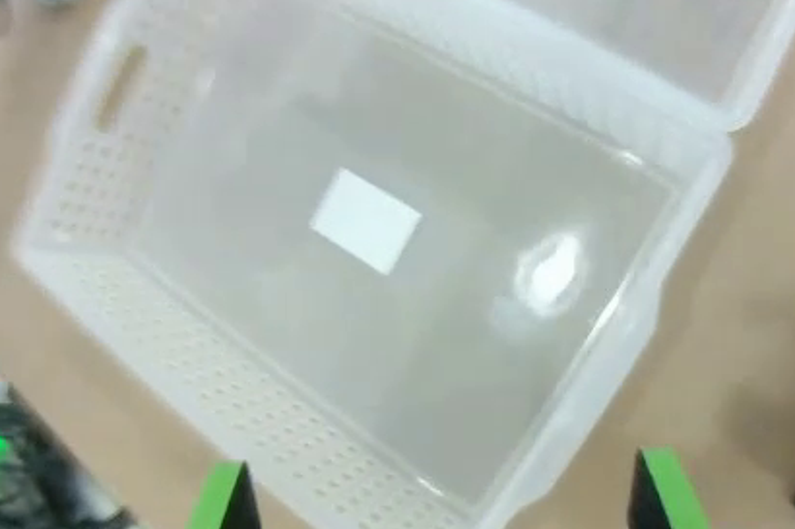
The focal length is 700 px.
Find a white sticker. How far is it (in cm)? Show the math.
Pixel: (369, 223)
Endpoints: (347, 251), (381, 191)
Apparent span = √((381 − 347)² + (251 − 191)²) = 69 px
Real span ≈ 3.5 cm
Distance from the camera = focal length × real span ÷ apparent span = 700 × 3.5 ÷ 69 = 35.5 cm
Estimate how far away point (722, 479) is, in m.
0.288
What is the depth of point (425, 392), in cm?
33.4
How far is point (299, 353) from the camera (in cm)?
35.8
